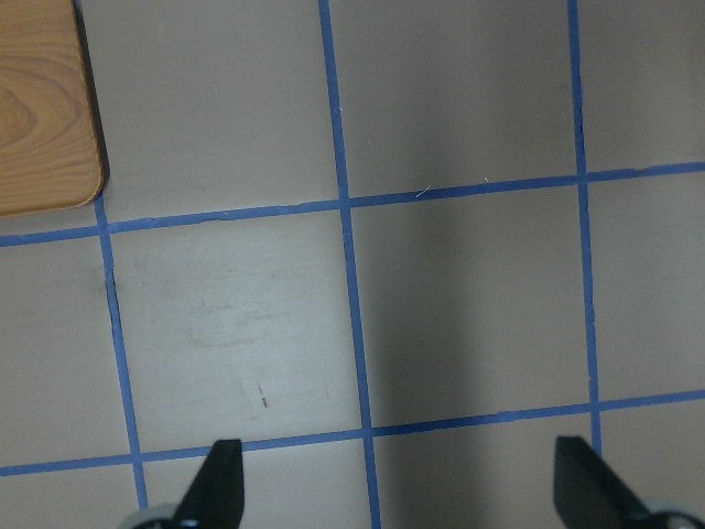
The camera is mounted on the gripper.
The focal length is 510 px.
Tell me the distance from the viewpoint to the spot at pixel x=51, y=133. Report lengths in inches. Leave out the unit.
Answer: 19.5
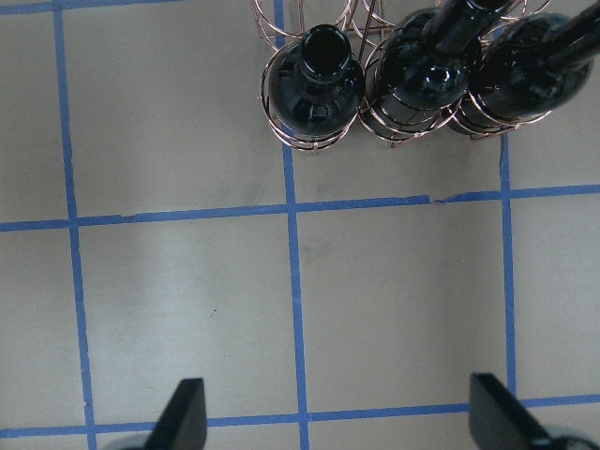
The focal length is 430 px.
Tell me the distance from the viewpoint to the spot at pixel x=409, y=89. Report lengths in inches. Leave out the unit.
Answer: 12.3
